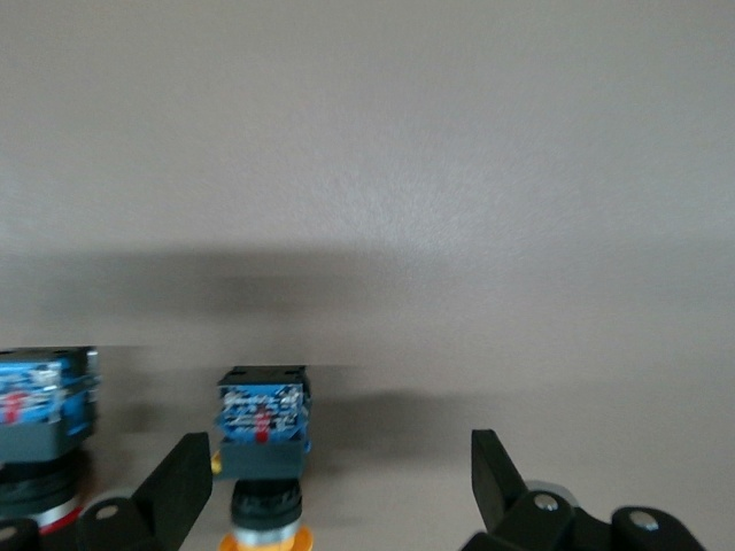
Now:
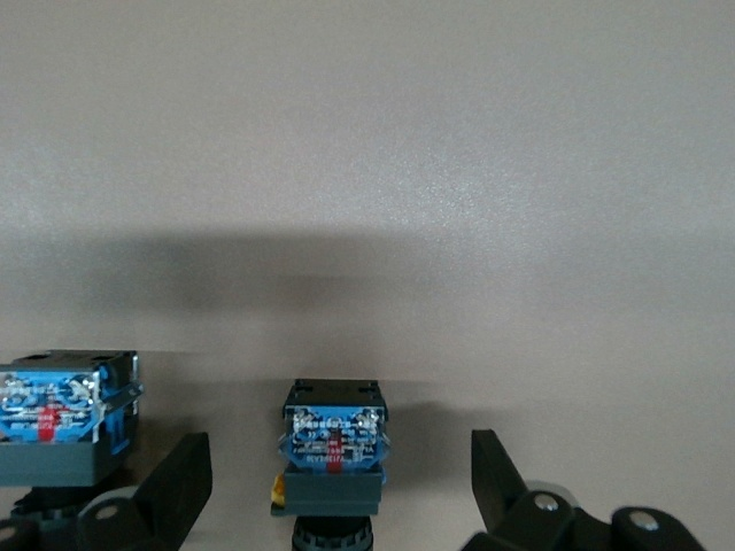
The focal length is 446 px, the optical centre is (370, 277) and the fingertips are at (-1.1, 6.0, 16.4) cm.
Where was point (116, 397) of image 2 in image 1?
[75, 385]
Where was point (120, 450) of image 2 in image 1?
[78, 431]
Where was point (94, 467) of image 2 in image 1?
[54, 445]
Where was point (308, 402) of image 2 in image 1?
[238, 382]
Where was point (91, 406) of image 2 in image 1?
[51, 392]
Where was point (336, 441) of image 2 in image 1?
[262, 414]
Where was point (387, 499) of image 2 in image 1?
[320, 469]
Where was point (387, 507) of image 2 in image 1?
[320, 476]
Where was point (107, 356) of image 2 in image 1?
[67, 350]
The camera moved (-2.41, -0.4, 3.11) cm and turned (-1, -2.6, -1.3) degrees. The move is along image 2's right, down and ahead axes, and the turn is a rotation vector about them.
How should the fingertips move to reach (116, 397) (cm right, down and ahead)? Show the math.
Same point in image 1: (75, 385)
Lens distortion: small
Without the rotation = (75, 385) rotated by (1, 2.6, 1.3) degrees = (102, 368)
Shift in y = 368 - 397 = -29 px
Pixels from centre = 368 - 277 = 91 px
Depth = (focal length * move down - pixels from centre * move ahead) / shift = (446 * (-0.4) - 91 * 3.11) / (-29) = (-178.4 - 283.01) / (-29) = -461.41 / (-29) = 15.9 cm
Right of the camera ~ -9.2 cm
Down from the camera ~ 4.4 cm
Offset = (right, down, depth) - fingertips = (-9.2, 4.4, 15.9) - (-1.1, 6.0, 16.4) = (-8.1, -1.6, -0.5) cm
Between the fingers? no
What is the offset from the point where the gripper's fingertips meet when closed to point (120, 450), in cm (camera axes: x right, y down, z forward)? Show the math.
Same point in image 1: (78, 431)
Lens distortion: small
Without the rotation = (78, 431) rotated by (1, 2.6, 1.3) degrees = (104, 412)
Shift in y = 412 - 450 = -38 px
Pixels from centre = 412 - 277 = 135 px
Depth = (focal length * move down - pixels from centre * move ahead) / shift = (446 * (-0.4) - 135 * 3.11) / (-38) = (-178.4 - 419.85) / (-38) = -598.25 / (-38) = 15.7 cm
Right of the camera = (x - centre x) * depth / focal length = (120 - 370) * 15.7 / 446 = -8.8 cm
Down from the camera = (y - centre y) * depth / focal length = (450 - 277) * 15.7 / 446 = 6.1 cm
Offset = (right, down, depth) - fingertips = (-8.8, 6.1, 15.7) - (-1.1, 6.0, 16.4) = (-7.7, 0.1, -0.7) cm
Between the fingers? no
